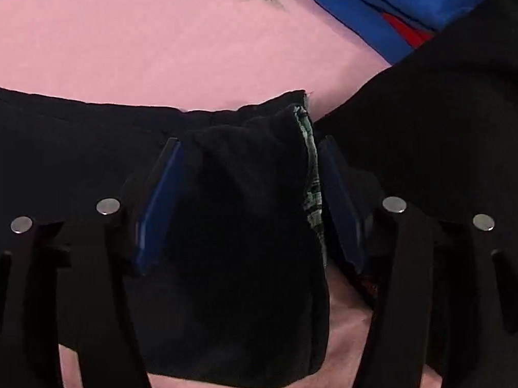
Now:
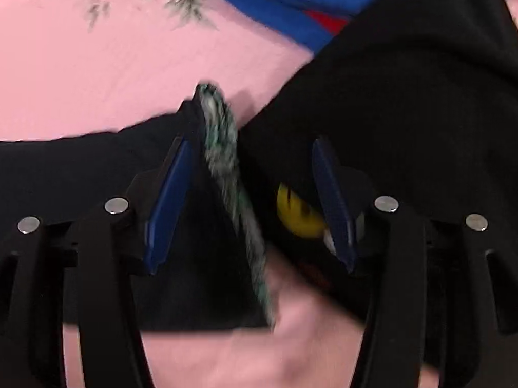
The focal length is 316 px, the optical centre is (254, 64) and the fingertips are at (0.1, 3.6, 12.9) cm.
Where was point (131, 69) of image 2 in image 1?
[185, 34]
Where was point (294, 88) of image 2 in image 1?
[372, 92]
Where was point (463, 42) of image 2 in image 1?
out of view
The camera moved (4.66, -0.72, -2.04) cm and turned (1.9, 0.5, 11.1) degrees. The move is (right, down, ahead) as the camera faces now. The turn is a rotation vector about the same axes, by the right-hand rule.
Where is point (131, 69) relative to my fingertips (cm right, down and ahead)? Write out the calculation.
Match in image 1: (185, 34)
Lens distortion: too large to triangulate
Estimated depth ≈ 25.1 cm
Right of the camera ≈ -10.4 cm
Down from the camera ≈ 0.4 cm
Offset = (right, down, depth) - fingertips = (-10.4, 0.4, 25.1) - (0.1, 3.6, 12.9) = (-10.5, -3.2, 12.2) cm
Would closing now pinch that exact spot? no
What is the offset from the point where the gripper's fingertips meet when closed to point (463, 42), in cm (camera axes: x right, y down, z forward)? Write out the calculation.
Match in image 1: out of view, so can't triangulate
Estimated depth ≈ 15.5 cm
Right of the camera ≈ 12.2 cm
Down from the camera ≈ -1.3 cm
Offset = (right, down, depth) - fingertips = (12.2, -1.3, 15.5) - (0.1, 3.6, 12.9) = (12.1, -4.9, 2.6) cm
Would closing now pinch that exact spot? no
